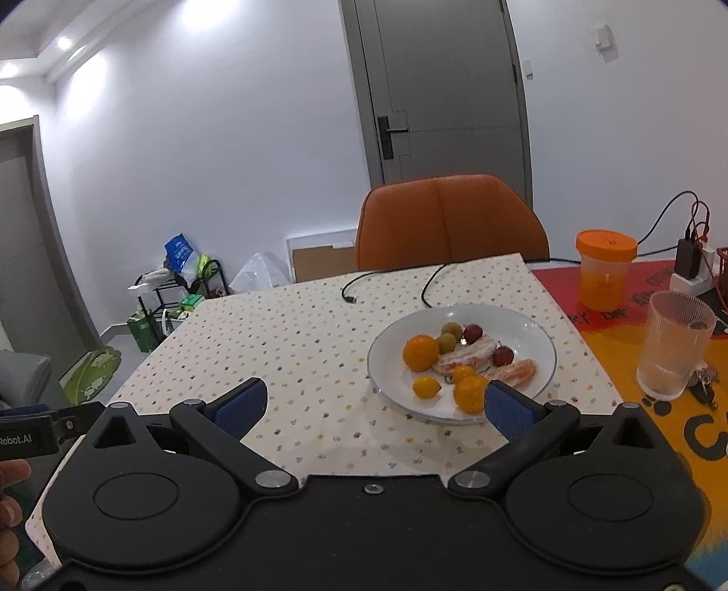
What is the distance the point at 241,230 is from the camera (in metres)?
1.877

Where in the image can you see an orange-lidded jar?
(603,273)

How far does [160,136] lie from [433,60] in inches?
64.96

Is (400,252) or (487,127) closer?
(400,252)

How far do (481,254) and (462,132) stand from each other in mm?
1106

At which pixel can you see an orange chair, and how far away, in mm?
(451, 218), 803 mm

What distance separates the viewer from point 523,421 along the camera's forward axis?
9.6 centimetres

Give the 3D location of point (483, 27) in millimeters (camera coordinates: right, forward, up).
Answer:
(577, 1296, 1446)

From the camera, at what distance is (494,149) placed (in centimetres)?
160.5

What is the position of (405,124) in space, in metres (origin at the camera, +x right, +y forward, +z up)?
(0.159, 1.584, 0.903)

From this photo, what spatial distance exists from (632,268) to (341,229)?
1.533m

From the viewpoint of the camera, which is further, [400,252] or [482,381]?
[400,252]

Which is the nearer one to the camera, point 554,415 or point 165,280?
point 554,415

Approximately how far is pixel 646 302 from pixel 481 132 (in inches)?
56.77

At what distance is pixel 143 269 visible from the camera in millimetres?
2018

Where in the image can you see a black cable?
[350,299]

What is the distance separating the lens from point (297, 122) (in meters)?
1.603

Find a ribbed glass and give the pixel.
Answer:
(674, 346)

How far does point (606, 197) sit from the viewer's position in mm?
976

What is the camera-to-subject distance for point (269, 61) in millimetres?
1440

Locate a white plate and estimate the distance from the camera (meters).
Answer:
[528,328], 0.380 meters

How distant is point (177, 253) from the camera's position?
175.8 cm

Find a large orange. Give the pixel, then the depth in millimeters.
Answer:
(420, 351), 375 millimeters
